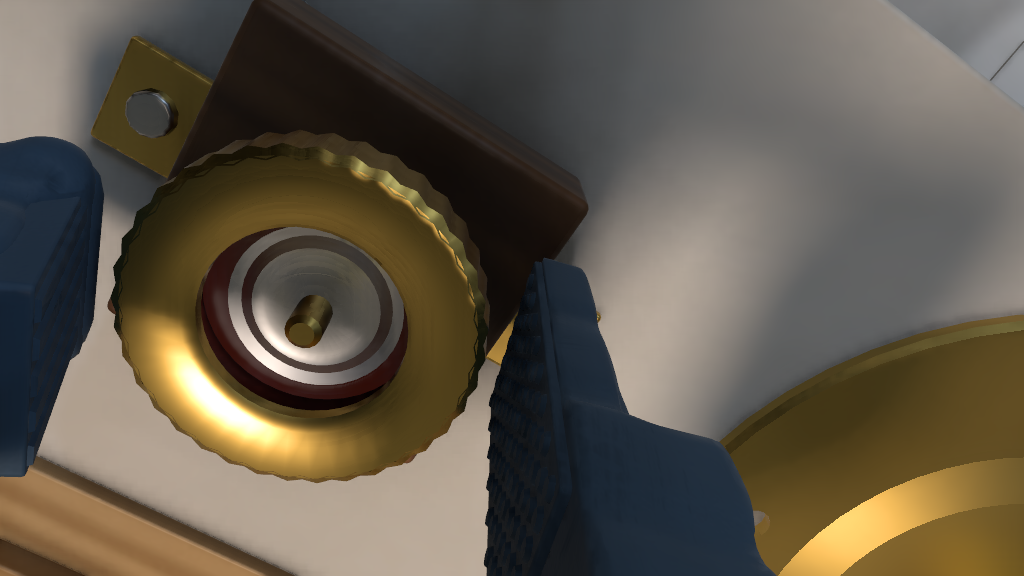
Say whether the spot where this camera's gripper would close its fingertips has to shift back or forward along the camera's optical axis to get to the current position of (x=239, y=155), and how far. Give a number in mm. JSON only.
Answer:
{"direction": "back", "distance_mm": 34}

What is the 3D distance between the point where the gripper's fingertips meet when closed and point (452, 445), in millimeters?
60

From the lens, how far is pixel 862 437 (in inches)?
7.39

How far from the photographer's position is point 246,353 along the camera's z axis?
0.13 metres

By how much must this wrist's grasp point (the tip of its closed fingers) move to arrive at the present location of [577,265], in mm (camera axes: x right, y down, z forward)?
(16, -13, 30)

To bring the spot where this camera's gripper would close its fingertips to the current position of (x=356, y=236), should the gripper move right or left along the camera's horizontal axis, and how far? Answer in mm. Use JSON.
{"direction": "left", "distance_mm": 23}

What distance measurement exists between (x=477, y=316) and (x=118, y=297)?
0.184 feet

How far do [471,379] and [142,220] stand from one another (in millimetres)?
56

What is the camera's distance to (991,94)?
0.16 metres

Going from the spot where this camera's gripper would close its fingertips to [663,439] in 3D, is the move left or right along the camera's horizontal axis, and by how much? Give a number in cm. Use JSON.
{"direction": "right", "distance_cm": 1.8}

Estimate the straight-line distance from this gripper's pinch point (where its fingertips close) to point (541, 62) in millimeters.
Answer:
57

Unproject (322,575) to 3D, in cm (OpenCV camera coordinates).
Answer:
(-5.2, 7.9, 20.9)

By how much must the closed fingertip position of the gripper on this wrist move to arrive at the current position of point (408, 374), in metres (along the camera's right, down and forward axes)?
(-0.016, 0.006, -0.021)

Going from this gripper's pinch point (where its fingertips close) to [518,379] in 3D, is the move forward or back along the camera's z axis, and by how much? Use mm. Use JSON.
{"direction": "back", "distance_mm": 23}

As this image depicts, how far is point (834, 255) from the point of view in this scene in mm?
174

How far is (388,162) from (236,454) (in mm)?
57

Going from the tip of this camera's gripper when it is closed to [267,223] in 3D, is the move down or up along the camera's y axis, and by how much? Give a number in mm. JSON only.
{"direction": "up", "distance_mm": 18}

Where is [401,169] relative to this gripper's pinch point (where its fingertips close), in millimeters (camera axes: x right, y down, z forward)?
(-16, -27, -26)

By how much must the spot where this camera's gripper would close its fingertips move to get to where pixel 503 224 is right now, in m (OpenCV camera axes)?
(-0.001, -0.020, 0.003)

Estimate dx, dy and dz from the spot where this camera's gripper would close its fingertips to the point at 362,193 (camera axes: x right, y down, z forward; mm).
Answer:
(-21, -22, -32)
